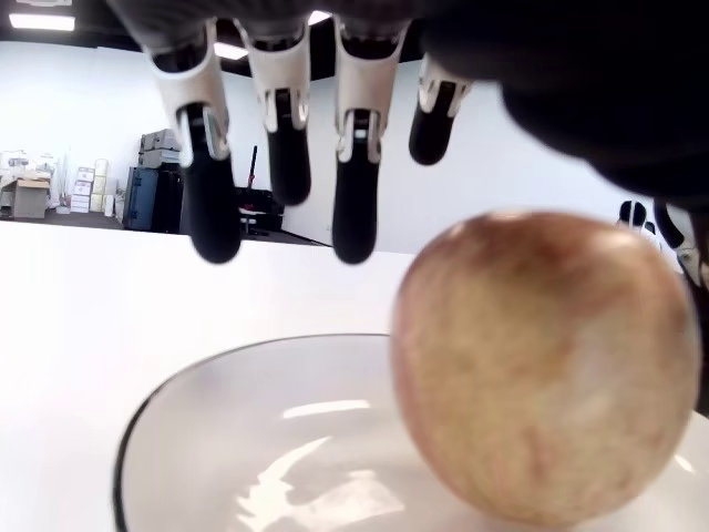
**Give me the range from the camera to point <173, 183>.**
About 443.0 cm.

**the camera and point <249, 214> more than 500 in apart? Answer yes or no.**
No.

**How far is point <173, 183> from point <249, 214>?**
About 143.4 cm.

